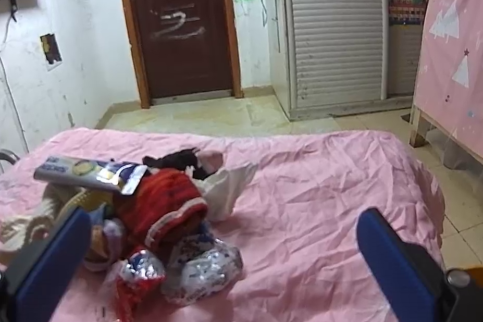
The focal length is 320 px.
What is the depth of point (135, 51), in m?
2.61
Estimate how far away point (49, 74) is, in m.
1.74
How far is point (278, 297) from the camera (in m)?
0.21
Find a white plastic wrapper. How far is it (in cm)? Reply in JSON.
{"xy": [204, 264], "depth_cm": 23.2}
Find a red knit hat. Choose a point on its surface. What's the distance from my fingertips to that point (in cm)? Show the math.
Where the fingertips would meet: at (225, 212), depth ≈ 12.9 cm
Red knit hat: at (166, 198), depth ≈ 26.4 cm
Forward = object depth - fingertip depth = 26.4 - 12.9 = 13.5 cm
Right of the fingertips ≈ -4.9 cm
Down from the fingertips ≈ 2.7 cm
Straight-line distance = √(forward² + right² + down²) = √(13.5² + (-4.9)² + 2.7²) = 14.6 cm
